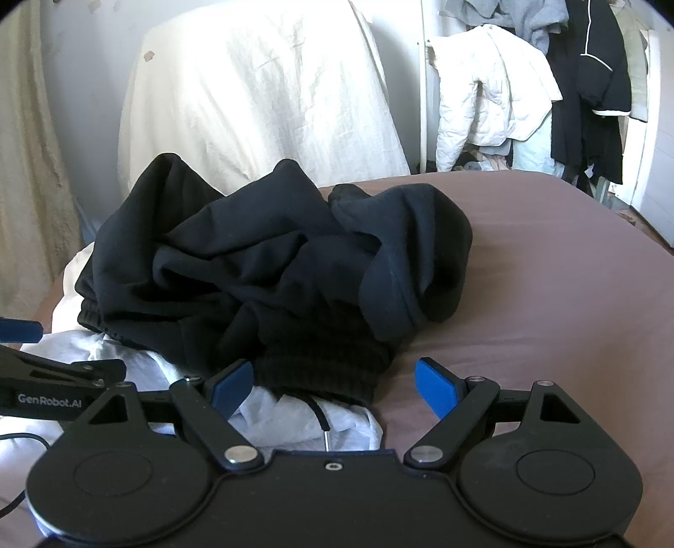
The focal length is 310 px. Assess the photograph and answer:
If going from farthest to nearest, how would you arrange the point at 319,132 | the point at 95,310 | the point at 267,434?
the point at 319,132
the point at 95,310
the point at 267,434

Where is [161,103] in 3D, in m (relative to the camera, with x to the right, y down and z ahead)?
(-0.511, -0.580, 0.731)

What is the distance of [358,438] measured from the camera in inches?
8.00

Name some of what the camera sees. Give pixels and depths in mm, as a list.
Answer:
- cream draped sheet (252, 97): 743 mm
- mauve-brown bed (547, 295): 302 mm

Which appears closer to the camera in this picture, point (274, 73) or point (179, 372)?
point (179, 372)

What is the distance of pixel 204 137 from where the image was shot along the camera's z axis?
31.37 inches

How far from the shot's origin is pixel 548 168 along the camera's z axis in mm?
1109

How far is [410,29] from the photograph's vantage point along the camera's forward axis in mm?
883

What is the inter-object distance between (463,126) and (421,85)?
0.23 metres

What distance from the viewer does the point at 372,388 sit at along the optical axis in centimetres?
22.1

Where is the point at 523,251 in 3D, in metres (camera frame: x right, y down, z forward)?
(0.269, -0.061, 0.376)

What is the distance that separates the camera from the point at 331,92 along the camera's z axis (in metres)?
0.85

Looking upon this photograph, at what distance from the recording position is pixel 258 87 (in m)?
0.76

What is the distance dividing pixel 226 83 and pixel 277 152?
26.8 centimetres

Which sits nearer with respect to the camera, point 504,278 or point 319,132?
point 504,278

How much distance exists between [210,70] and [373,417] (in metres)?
0.94

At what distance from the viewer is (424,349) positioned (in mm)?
265

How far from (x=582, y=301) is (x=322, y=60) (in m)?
0.94
